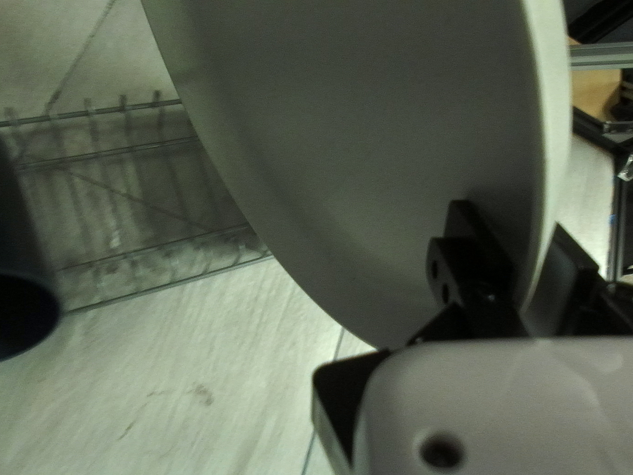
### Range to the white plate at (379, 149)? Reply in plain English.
Close to 182 millimeters.

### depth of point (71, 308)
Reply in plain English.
Point (71, 308) sits about 359 millimeters away.

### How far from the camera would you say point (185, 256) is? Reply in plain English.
Depth: 400 millimeters.

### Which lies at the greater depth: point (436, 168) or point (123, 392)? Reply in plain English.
The more distant is point (123, 392).

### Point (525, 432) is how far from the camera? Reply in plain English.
Depth: 67 millimeters.

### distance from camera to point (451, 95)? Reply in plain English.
It's 139 millimeters away.

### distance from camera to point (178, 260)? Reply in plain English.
I'd estimate 397 millimeters.

